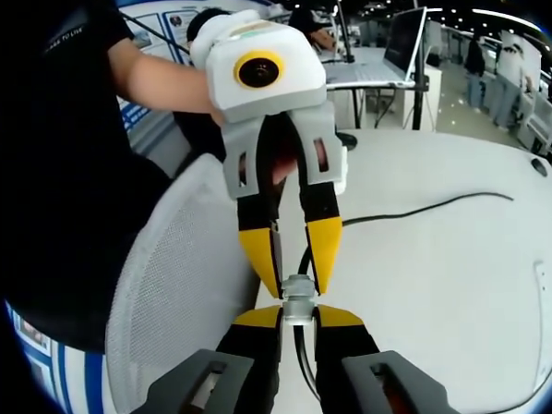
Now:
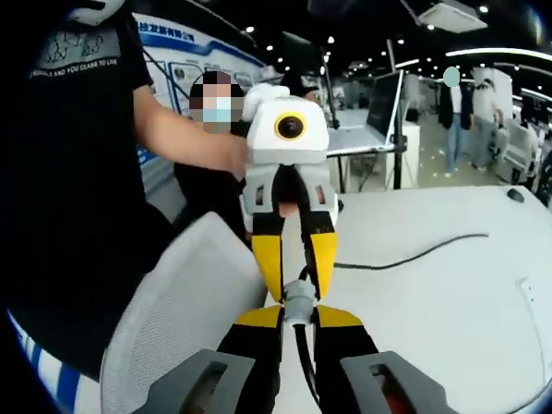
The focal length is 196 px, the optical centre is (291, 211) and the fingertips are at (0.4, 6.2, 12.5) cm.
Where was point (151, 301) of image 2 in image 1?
[146, 263]
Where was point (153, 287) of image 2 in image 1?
[147, 247]
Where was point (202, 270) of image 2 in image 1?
[199, 219]
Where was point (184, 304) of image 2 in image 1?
[181, 261]
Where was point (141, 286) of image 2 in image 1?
[134, 247]
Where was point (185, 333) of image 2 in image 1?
[184, 295]
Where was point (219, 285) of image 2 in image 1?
[218, 234]
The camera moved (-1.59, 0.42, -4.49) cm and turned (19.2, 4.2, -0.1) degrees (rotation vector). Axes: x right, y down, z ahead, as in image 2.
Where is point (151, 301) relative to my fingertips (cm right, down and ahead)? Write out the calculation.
Match in image 1: (146, 263)
Lens distortion: large, but it has little effect on this depth
Corrected for the turn = (146, 263) rotated by (-19.2, -4.2, 0.1) degrees = (94, 350)
Parallax in x = 94 - 151 = -57 px
Pixels from centre = 94 - 291 = -197 px
Depth = (focal length * move right - pixels from centre * move ahead) / parallax = (196 * (-1.59) - (-197) * (-4.49)) / (-57) = (-311.64 - 884.53) / (-57) = -1196.17 / (-57) = 21.0 cm
Right of the camera ≈ -20.5 cm
Down from the camera ≈ 13.1 cm
From the fingertips = (right, down, depth) - fingertips = (-20.5, 13.1, 21.0) - (0.4, 6.2, 12.5) = (-20.9, 6.9, 8.5) cm
Is that point where the fingertips would close? no
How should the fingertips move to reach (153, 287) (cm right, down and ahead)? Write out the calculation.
Match in image 1: (147, 247)
Lens distortion: large, but it has little effect on this depth
Corrected for the turn = (147, 247) rotated by (-19.2, -4.2, 0.1) degrees = (101, 327)
Parallax in x = 101 - 153 = -52 px
Pixels from centre = 101 - 291 = -190 px
Depth = (focal length * move right - pixels from centre * move ahead) / parallax = (196 * (-1.59) - (-190) * (-4.49)) / (-52) = (-311.64 - 853.1) / (-52) = -1164.74 / (-52) = 22.4 cm
Right of the camera ≈ -20.8 cm
Down from the camera ≈ 11.5 cm
From the fingertips = (right, down, depth) - fingertips = (-20.8, 11.5, 22.4) - (0.4, 6.2, 12.5) = (-21.2, 5.3, 9.9) cm
Is that point where the fingertips would close? no
